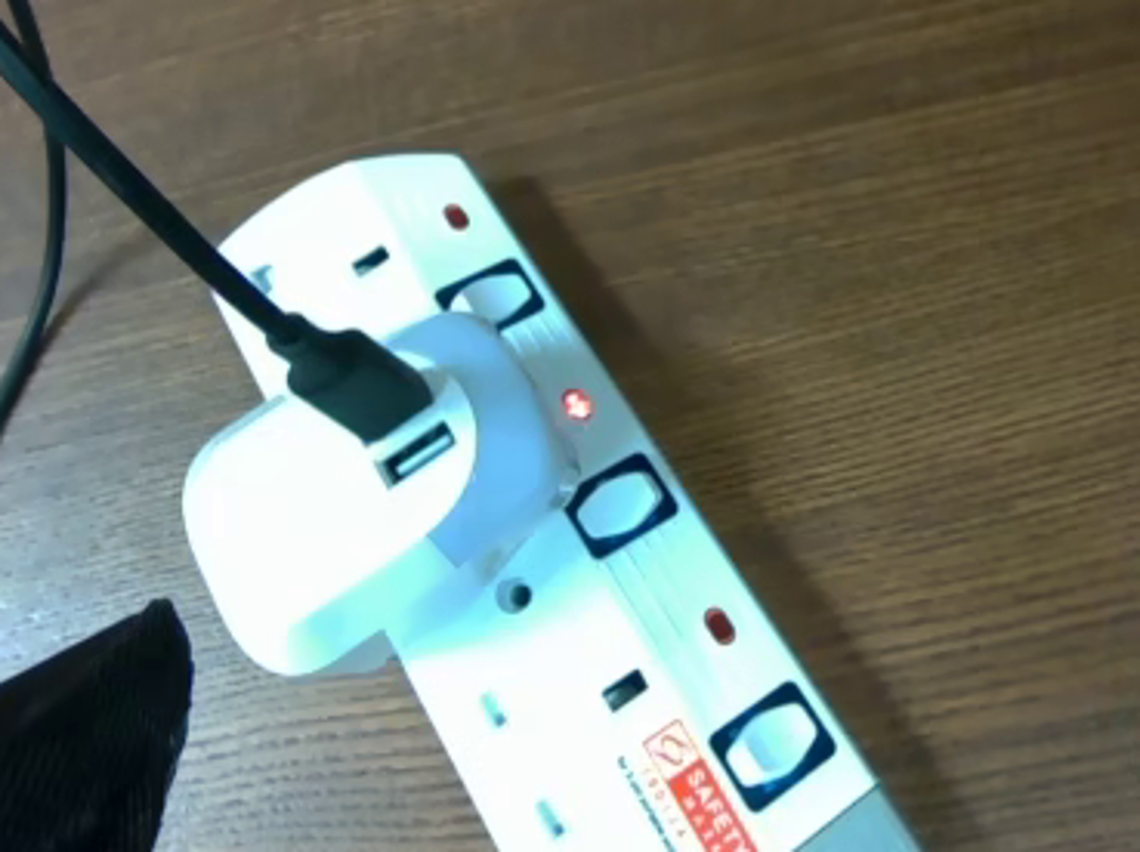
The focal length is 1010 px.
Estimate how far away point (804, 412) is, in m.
0.228
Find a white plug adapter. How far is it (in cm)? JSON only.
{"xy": [356, 535], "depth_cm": 17.4}
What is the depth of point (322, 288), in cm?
22.6
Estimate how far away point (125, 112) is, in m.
0.281
